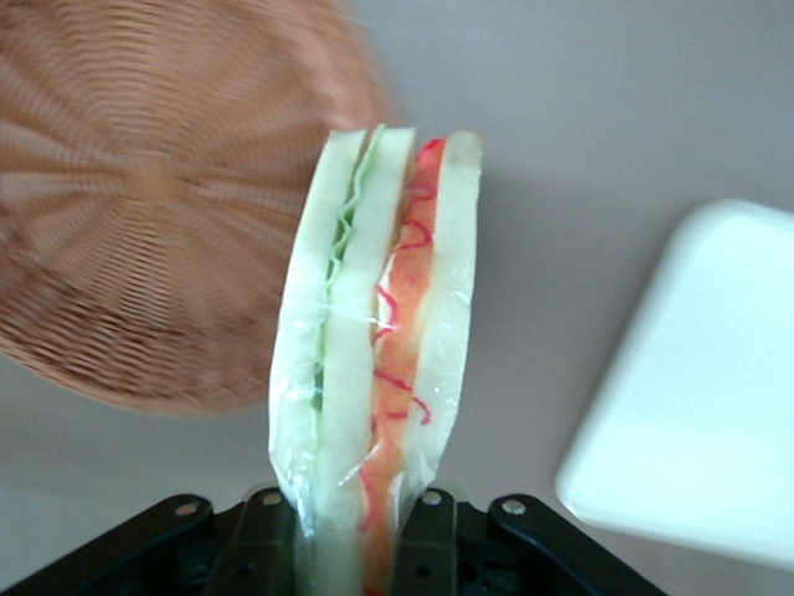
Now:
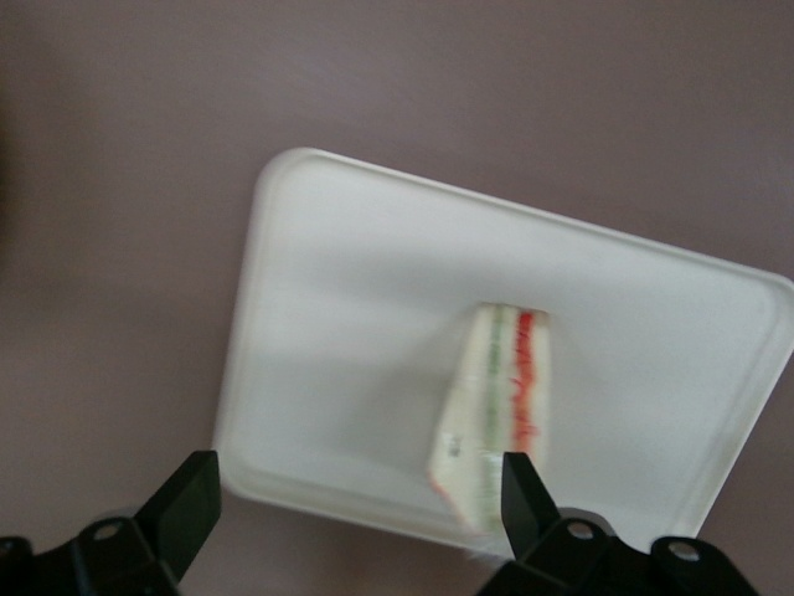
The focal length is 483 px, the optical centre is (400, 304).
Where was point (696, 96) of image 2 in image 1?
out of view
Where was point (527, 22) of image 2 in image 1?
out of view
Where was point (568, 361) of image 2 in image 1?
out of view
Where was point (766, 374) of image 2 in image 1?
out of view
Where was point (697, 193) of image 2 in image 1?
out of view
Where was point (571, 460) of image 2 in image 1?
out of view
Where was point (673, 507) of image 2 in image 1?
out of view
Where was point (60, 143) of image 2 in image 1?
hidden
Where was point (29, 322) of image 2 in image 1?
hidden
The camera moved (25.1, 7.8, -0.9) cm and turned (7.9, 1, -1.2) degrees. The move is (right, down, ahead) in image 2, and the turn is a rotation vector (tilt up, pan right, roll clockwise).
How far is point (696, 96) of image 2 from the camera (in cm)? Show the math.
Same point in image 1: out of view, so can't triangulate
Estimated depth ≈ 29.4 cm
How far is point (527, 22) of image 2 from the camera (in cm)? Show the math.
Same point in image 1: out of view, so can't triangulate
Estimated depth ≈ 28.6 cm
